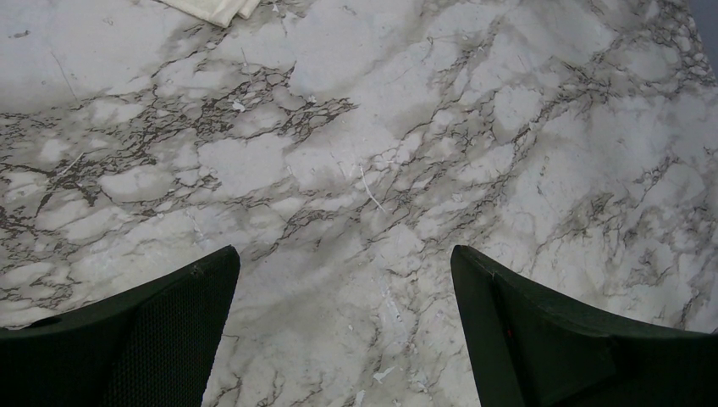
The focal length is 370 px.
Would you say the spot at (x=615, y=85) sits under 600 millimetres away from the camera? Yes
How far is the spot at (x=92, y=231) from where the picture was taken, in mm? 218 millimetres
Could you estimate how far the spot at (x=440, y=335) is from the camera, in mm? 299 millimetres
the depth at the spot at (x=549, y=82), in mm? 386 millimetres
Guess how far the spot at (x=389, y=125) is from the lens. Measure in mm. 305 millimetres
